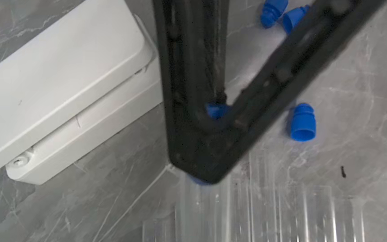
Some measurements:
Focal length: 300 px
As far as I can tell, the spot at <65, 212> is 23 centimetres from the camera.
Depth-wise, of the spot at <112, 203> and the spot at <347, 233>, the nearer is the spot at <347, 233>.
The camera is separated from the spot at <331, 166> by 18 centimetres.
The spot at <22, 24> appears at a camera distance of 33 centimetres.
The range from the camera to the spot at <382, 87> is 19 centimetres.
